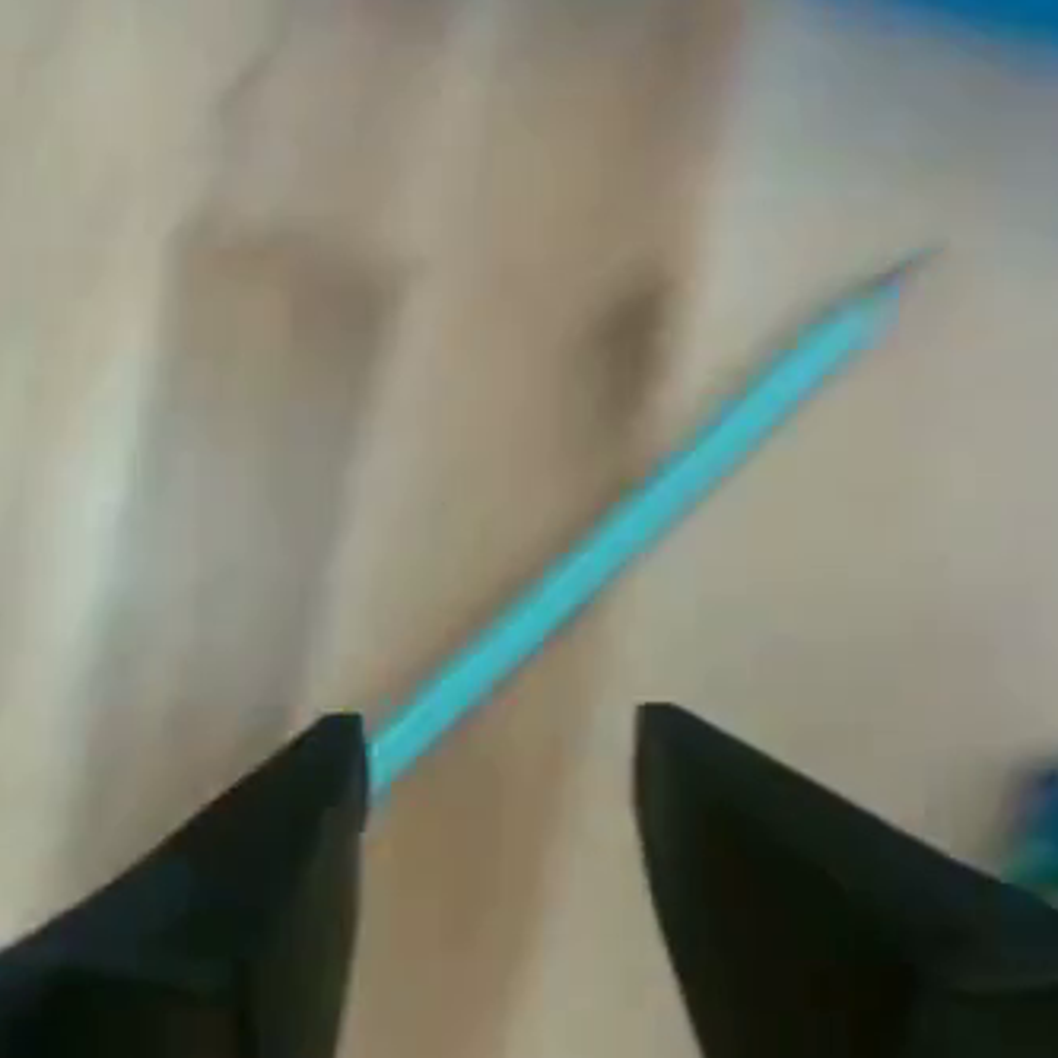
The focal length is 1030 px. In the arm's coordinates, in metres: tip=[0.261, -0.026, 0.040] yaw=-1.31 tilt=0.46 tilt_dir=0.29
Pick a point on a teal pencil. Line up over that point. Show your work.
Teal pencil: pixel (627, 516)
Going straight down, the gripper lands at: (472, 737)
Offset right in the picture ≈ 0.024 m
Offset up in the picture ≈ 0.034 m
Picture right, in the arm's axes = (cos(yaw), sin(yaw)) = (cos(-1.31), sin(-1.31)) = (0.258, -0.966)
Picture up, in the arm's axes = (-sin(yaw), cos(yaw)) = (0.966, 0.258)
Move = offset right · picture right + offset up · picture up = 0.024 · (0.258, -0.966) + 0.034 · (0.966, 0.258) = (0.039, -0.014) m
Goal = tip + move = (0.261, -0.026) + (0.039, -0.014) = (0.300, -0.040) m
Length of the move = √(0.039² + (-0.014)²) = 0.041 m
Lined up to begin with (within 0.02 m)? 0.041 ≥ 0.02, so no
